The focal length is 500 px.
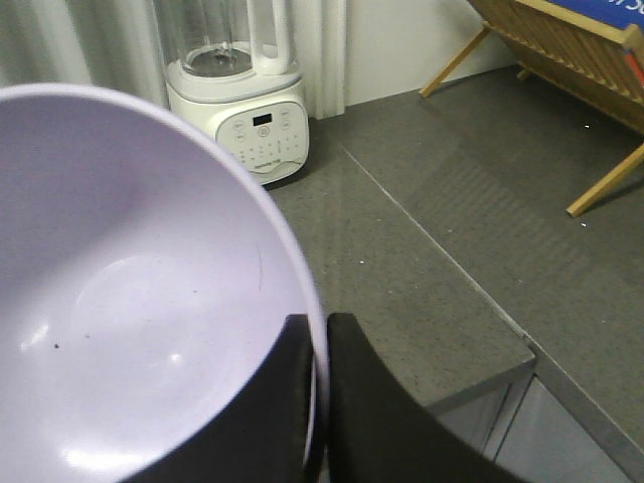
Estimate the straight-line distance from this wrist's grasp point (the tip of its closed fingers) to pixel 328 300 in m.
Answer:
0.516

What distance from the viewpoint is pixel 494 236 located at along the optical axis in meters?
0.717

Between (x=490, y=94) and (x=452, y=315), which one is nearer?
(x=452, y=315)

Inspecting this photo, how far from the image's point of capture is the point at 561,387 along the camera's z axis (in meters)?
0.557

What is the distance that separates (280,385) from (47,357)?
12.1cm

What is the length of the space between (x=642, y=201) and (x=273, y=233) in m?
0.805

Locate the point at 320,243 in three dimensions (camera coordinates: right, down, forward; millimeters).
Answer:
(0, 26, 726)

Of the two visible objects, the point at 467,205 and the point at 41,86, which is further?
the point at 467,205

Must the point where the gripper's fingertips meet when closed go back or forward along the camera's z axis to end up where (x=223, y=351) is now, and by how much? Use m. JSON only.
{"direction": "forward", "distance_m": 0.045}

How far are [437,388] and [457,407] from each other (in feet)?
0.154

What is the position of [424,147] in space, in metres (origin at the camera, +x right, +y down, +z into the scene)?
(0.191, -0.144, 0.921)

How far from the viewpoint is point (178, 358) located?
16.8 centimetres

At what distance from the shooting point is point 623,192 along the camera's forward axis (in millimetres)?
788

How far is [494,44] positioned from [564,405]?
82.4 centimetres

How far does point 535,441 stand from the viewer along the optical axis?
0.649 meters

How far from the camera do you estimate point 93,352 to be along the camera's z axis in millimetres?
170

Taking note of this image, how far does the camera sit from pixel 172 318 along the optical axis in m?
0.171

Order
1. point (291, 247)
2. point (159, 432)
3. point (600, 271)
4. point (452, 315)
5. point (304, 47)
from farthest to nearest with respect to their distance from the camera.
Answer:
1. point (304, 47)
2. point (600, 271)
3. point (452, 315)
4. point (159, 432)
5. point (291, 247)

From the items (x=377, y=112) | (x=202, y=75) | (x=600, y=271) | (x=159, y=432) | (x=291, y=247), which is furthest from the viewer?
(x=377, y=112)

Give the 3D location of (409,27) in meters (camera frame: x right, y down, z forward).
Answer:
(0.177, -0.397, 1.005)

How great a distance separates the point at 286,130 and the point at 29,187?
2.092 ft

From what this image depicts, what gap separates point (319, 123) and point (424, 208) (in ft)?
1.121

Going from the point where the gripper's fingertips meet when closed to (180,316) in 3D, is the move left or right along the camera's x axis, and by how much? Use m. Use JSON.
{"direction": "left", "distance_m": 0.048}

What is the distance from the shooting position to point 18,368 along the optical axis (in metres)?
0.165

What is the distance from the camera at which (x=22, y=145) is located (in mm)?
142

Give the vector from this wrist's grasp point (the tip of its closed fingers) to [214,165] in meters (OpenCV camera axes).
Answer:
(-0.030, -0.047, 0.023)

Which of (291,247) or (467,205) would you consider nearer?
(291,247)
